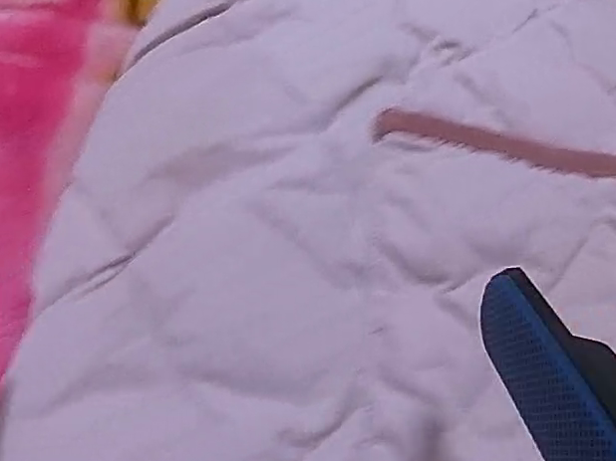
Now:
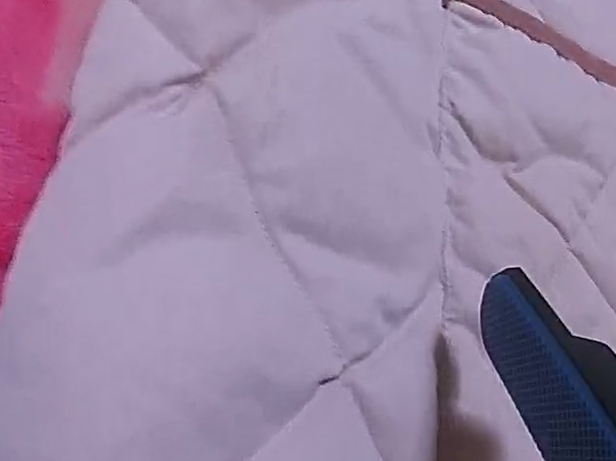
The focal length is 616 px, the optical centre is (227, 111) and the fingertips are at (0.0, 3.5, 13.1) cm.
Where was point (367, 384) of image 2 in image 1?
out of view
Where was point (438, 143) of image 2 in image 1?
[363, 278]
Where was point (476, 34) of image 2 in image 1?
[409, 161]
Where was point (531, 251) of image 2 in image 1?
[458, 365]
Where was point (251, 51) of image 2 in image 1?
[170, 231]
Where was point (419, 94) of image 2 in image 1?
[335, 239]
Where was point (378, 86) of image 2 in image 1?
[291, 241]
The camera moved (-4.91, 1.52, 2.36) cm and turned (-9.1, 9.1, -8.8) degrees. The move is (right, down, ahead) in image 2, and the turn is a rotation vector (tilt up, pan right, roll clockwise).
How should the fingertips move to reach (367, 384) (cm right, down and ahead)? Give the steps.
Match in image 1: out of view, so can't triangulate
Depth ≈ 10.8 cm
Right of the camera ≈ 2.7 cm
Down from the camera ≈ 5.2 cm
Offset = (right, down, depth) - fingertips = (2.7, 5.2, 10.8) - (0.0, 3.5, 13.1) = (2.7, 1.7, -2.3) cm
Between the fingers? maybe
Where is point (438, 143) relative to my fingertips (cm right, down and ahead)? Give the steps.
Match in image 1: (363, 278)
Lens distortion: small
Without the rotation = (363, 278) rotated by (9.1, -9.1, 8.8) degrees = (242, 185)
Disparity in x = 242 - 438 = -196 px
Pixels from centre = 242 - 227 = 15 px
Depth = (focal length * move right - pixels from centre * move ahead) / disparity = (616 * (-4.91) - 15 * 2.36) / (-196) = (-3024.56 - 35.4) / (-196) = -3059.96 / (-196) = 15.6 cm
Right of the camera ≈ 5.6 cm
Down from the camera ≈ 0.9 cm
Offset = (right, down, depth) - fingertips = (5.6, 0.9, 15.6) - (0.0, 3.5, 13.1) = (5.6, -2.6, 2.5) cm
Between the fingers? no
